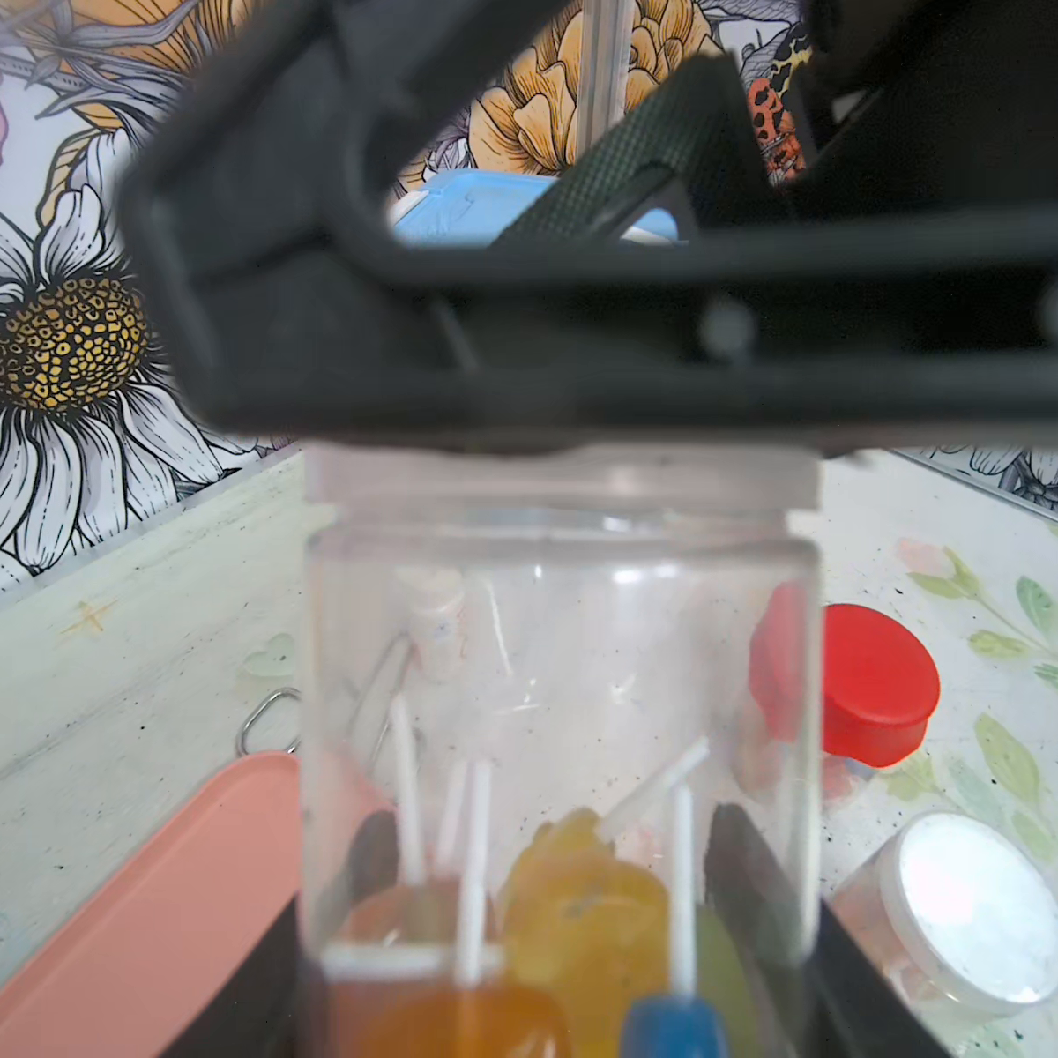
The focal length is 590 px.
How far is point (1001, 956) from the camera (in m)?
0.192
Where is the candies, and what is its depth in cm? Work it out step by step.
Position in the image: (584, 899)
Edge pixels: (532, 988), (650, 871)
Apparent span = √((650 - 532)² + (988 - 871)²) = 166 px
Physical span ≈ 1.7 cm
Depth = focal length × physical span / apparent span = 590 × 1.7 / 166 = 6.0 cm
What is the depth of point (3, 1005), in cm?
26.2
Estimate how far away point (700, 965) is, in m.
0.062
